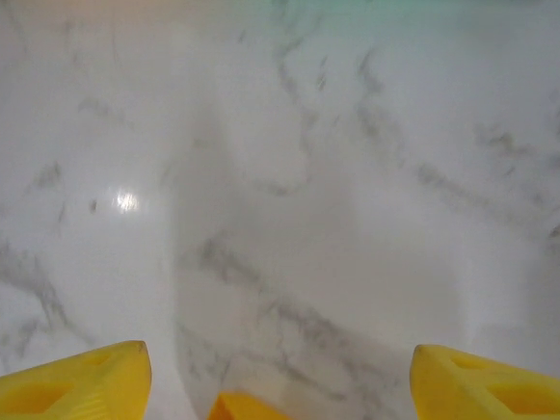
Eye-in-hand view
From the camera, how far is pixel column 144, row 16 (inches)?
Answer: around 7.0 inches
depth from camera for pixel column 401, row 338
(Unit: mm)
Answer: around 153 millimetres
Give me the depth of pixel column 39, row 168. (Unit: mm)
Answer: around 176 millimetres
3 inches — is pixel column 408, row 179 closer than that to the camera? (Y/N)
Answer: N
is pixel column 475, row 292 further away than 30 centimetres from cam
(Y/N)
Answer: N
